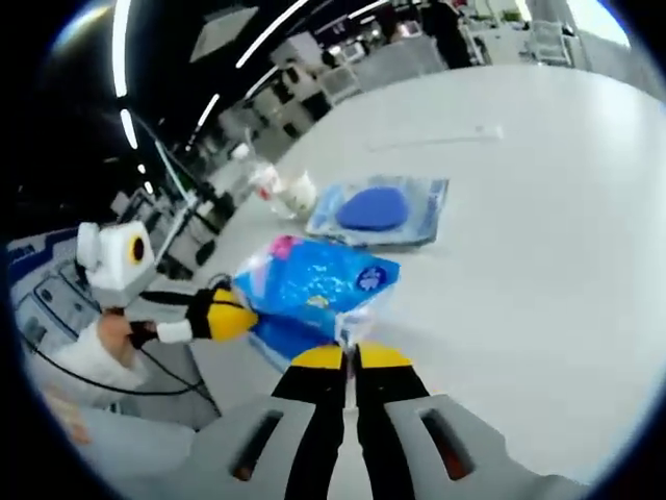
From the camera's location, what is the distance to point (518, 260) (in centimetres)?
16.2

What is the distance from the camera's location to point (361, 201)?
0.319 metres

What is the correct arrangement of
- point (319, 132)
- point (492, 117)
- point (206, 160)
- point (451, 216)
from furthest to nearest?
1. point (206, 160)
2. point (319, 132)
3. point (492, 117)
4. point (451, 216)

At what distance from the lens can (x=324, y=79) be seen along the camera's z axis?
2232 millimetres

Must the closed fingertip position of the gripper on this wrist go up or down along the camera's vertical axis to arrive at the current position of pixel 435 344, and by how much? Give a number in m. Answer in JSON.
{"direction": "down", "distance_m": 0.032}

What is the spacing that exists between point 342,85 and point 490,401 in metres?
2.991

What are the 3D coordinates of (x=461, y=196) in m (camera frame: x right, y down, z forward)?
(0.147, -0.059, 0.246)

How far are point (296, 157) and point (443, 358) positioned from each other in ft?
2.297

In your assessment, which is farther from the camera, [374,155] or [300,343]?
[374,155]

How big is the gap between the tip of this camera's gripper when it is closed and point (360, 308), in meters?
0.017

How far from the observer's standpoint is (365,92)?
0.875m

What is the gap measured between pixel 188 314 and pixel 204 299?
2.6 centimetres

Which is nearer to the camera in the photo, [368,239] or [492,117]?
[368,239]

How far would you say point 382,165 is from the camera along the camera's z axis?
38.1cm

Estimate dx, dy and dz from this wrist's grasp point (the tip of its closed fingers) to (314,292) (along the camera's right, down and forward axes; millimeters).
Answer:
(-33, -21, 25)

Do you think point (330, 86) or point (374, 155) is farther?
point (330, 86)

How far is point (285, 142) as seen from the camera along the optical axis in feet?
12.585

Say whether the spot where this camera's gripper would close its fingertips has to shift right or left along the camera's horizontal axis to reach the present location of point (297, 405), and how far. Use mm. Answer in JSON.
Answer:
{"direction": "left", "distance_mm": 26}

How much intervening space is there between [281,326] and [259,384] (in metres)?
0.149

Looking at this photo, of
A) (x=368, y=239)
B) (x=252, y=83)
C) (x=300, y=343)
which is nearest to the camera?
(x=300, y=343)

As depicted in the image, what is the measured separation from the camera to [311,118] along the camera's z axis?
3.229 meters

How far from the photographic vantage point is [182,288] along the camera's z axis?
181mm

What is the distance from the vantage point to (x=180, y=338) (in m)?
0.135

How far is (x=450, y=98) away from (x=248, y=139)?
4.659 feet

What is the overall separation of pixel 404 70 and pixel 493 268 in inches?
40.08

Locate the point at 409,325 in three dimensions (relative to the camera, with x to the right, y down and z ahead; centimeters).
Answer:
(6.1, 7.7, 19.1)

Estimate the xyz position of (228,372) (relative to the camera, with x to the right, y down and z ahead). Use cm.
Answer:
(-18.0, 20.0, 26.4)
